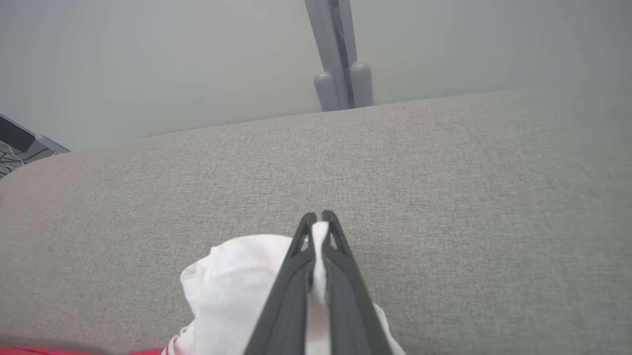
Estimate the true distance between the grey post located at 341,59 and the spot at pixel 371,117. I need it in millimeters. 291 millimetres
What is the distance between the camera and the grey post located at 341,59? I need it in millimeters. 447 millimetres
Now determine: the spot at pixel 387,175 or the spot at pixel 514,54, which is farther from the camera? the spot at pixel 514,54
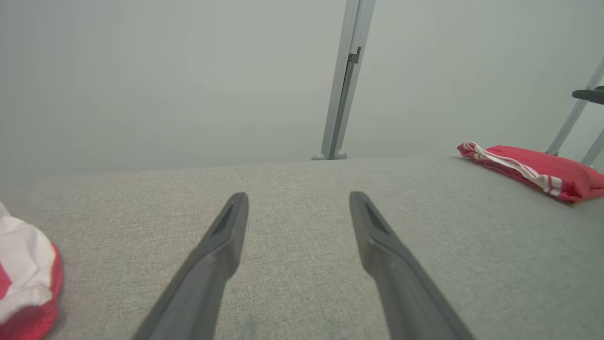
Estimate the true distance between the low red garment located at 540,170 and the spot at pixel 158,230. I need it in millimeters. 480 millimetres
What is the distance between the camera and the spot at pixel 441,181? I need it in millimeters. 328 millimetres
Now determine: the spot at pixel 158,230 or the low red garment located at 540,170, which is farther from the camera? the low red garment located at 540,170
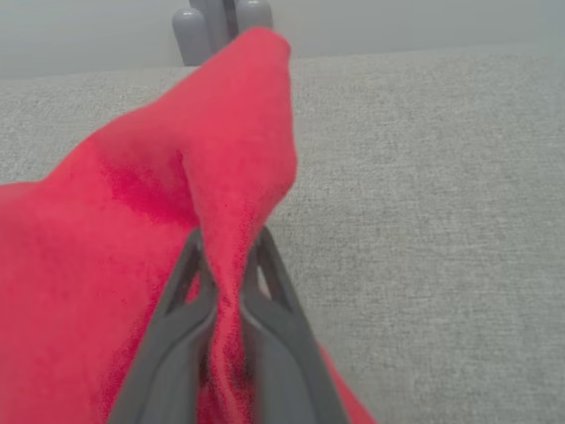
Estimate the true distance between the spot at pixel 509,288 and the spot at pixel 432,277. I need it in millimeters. 25 millimetres
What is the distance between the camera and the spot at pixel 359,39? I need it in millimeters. 566 millimetres
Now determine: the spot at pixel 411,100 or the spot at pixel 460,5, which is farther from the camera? the spot at pixel 460,5
